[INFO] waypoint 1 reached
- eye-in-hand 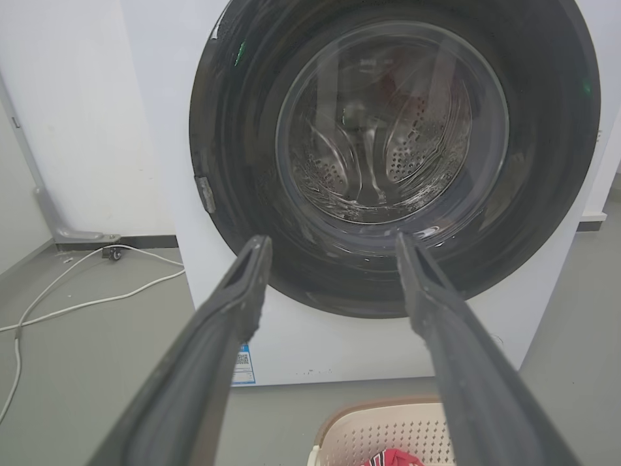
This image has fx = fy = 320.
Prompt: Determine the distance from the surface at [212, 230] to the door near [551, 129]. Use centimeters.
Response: 46.5 cm.

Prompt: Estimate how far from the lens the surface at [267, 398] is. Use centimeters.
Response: 65.1 cm.

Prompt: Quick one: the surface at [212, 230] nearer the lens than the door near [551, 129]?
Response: No.

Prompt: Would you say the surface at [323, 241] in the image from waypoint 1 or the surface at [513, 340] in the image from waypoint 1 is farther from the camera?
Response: The surface at [513, 340] in the image from waypoint 1.

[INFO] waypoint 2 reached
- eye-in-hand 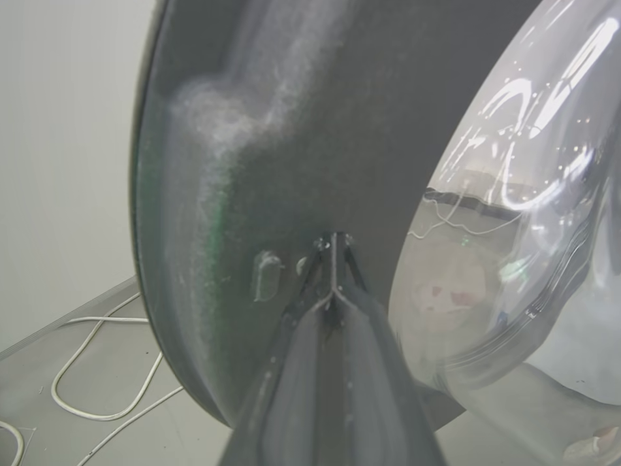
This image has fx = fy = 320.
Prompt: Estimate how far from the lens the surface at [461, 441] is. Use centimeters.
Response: 52.4 cm.

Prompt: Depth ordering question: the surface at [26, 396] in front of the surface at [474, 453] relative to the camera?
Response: No.

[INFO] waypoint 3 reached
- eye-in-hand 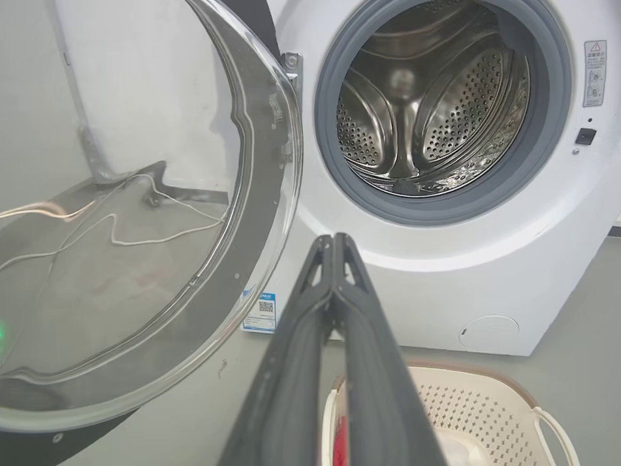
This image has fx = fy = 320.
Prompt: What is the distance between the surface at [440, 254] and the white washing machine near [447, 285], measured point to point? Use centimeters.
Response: 6.1 cm.

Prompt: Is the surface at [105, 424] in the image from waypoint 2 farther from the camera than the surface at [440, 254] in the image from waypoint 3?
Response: Yes.

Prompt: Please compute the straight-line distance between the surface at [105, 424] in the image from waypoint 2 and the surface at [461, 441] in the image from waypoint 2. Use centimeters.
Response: 73.2 cm.

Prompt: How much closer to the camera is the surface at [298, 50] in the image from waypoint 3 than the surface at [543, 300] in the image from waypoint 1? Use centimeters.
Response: 12.5 cm.

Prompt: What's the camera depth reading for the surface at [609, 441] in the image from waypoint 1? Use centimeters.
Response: 50.9 cm.

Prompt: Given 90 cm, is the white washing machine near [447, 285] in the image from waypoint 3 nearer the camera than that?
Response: Yes.

